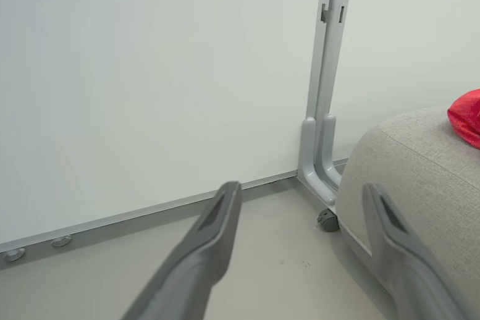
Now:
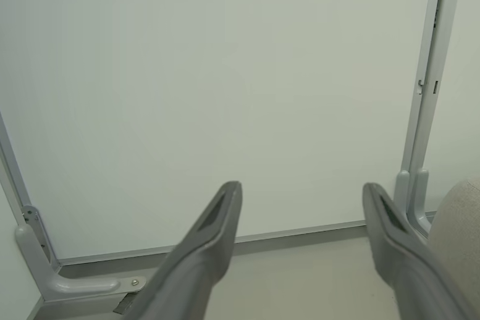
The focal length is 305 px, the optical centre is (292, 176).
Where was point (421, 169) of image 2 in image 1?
[328, 114]
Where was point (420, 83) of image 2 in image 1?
[324, 8]
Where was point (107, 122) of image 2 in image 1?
out of view
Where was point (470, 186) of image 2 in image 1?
[383, 134]
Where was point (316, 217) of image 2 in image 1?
[211, 180]
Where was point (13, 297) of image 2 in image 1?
out of view
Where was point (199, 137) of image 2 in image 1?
[11, 83]
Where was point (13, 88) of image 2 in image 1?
out of view
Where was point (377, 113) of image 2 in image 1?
[274, 46]
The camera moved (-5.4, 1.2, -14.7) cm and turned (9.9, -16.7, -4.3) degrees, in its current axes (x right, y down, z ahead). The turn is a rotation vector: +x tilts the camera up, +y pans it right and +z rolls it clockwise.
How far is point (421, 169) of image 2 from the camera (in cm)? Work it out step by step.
In image 1: (328, 114)
Lens distortion: small
With the camera's turn undone = (328, 114) rotated by (-9.9, 16.7, 4.3) degrees = (426, 172)
Shift in x = 426 − 421 = 5 px, too small to triangulate
Depth by eye ≈ 90.8 cm
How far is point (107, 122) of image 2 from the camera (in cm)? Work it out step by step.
In image 1: out of view, so can't triangulate
Depth by eye ≈ 64.7 cm
